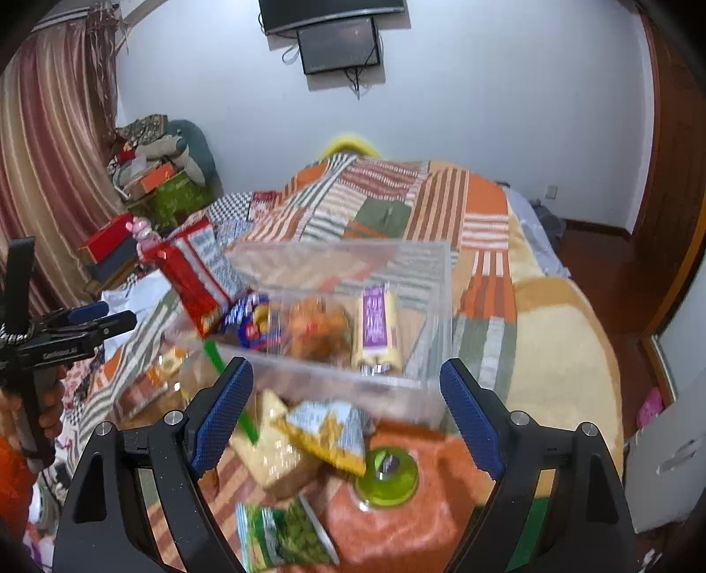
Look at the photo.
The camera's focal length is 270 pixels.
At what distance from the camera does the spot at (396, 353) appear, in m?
0.229 metres, roughly.
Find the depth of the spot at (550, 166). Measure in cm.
I'd say 115.5 centimetres.
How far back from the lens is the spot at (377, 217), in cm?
I'd say 56.9 centimetres.
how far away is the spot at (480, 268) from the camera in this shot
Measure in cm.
About 43.3 centimetres from the camera.
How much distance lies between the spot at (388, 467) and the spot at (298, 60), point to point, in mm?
I'd say 1650 millimetres.
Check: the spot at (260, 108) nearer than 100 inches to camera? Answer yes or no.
Yes
